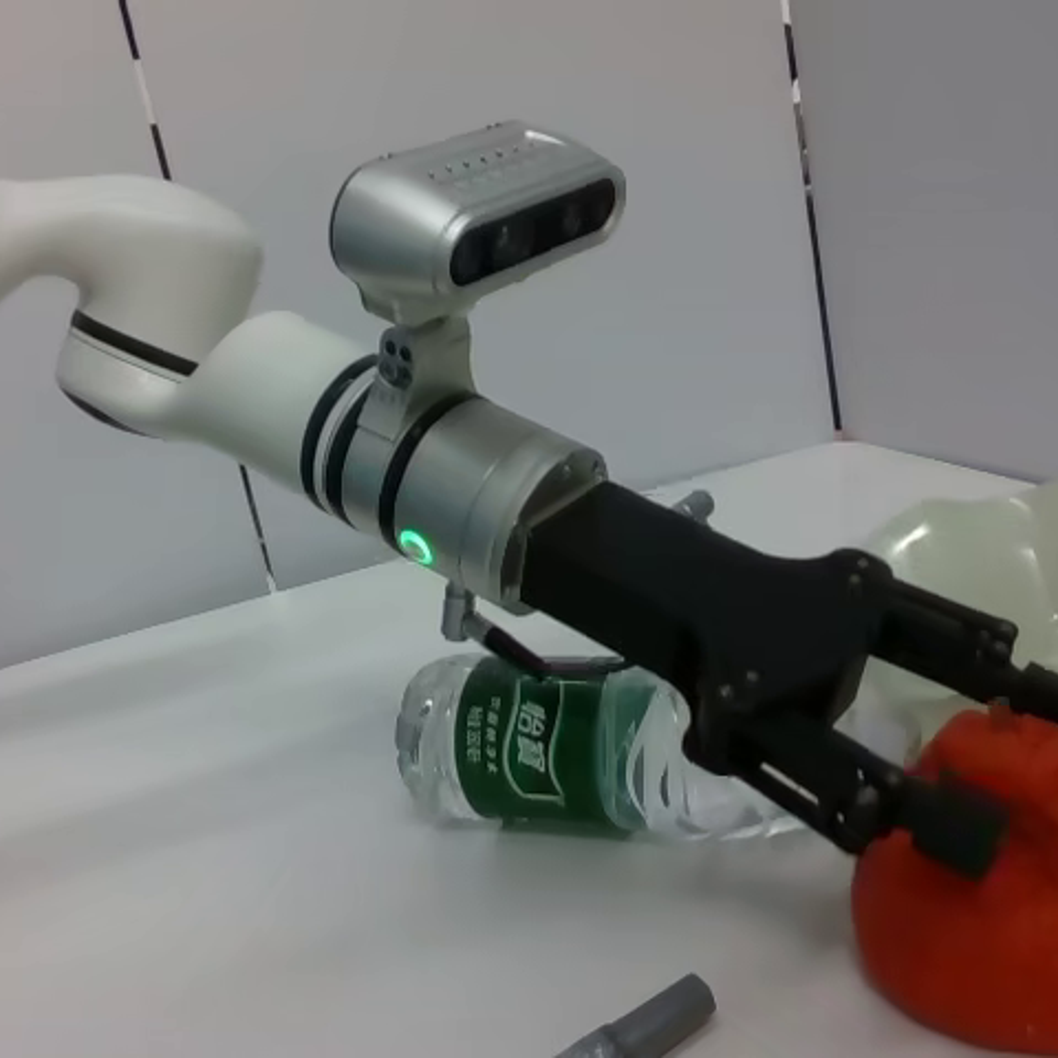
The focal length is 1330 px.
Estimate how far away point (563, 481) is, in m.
0.385
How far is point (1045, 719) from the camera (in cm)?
34.6
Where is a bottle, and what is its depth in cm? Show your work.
Position in the image: (497, 743)
Edges: (593, 823), (604, 678)
Apparent size = sqrt((604 - 593)**2 + (823 - 678)**2) = 145 px
Actual size ~ 4.9 cm
Distance = focal length * actual size / apparent size = 1330 * 4.9 / 145 = 44.9 cm
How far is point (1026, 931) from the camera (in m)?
0.315
